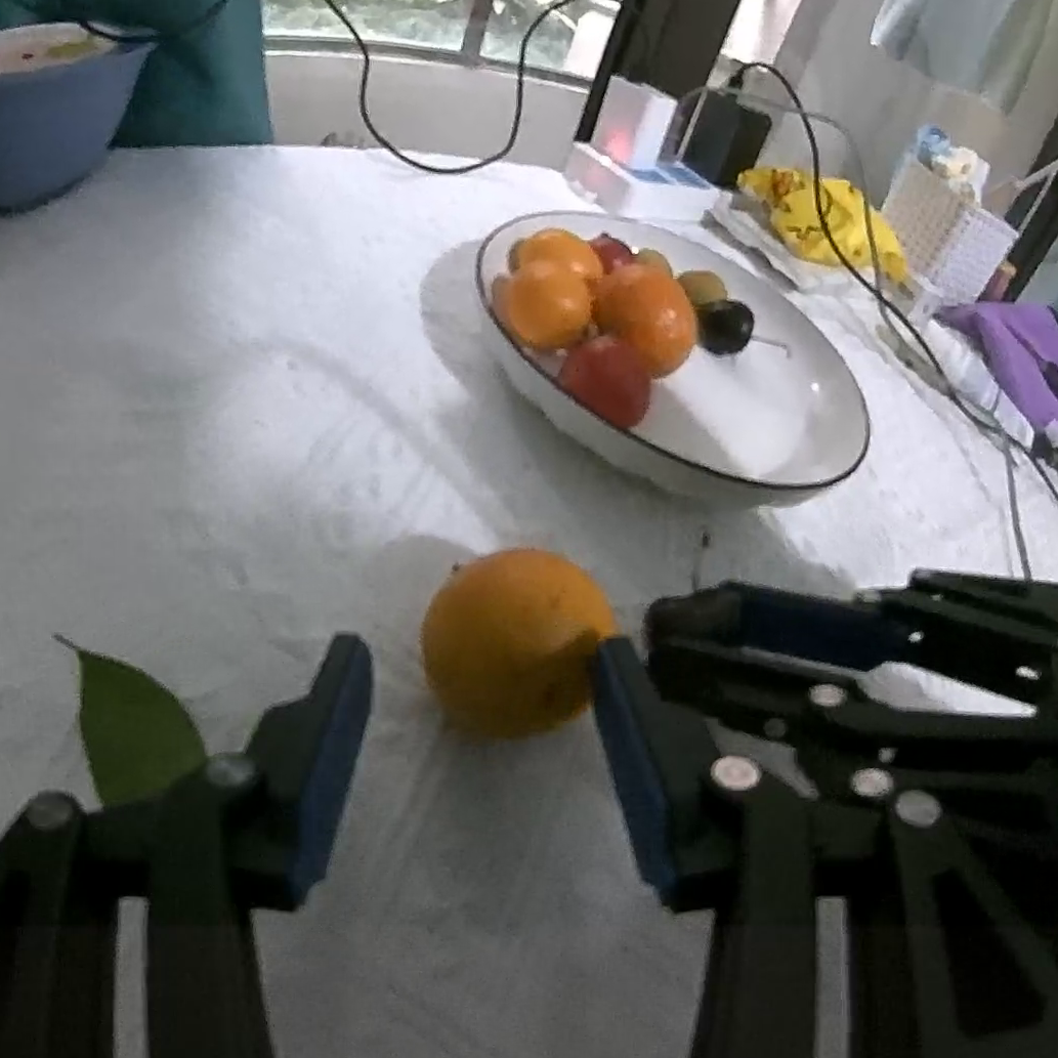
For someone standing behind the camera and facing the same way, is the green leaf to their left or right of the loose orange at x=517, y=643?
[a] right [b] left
b
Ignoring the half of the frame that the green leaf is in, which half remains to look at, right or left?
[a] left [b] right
b
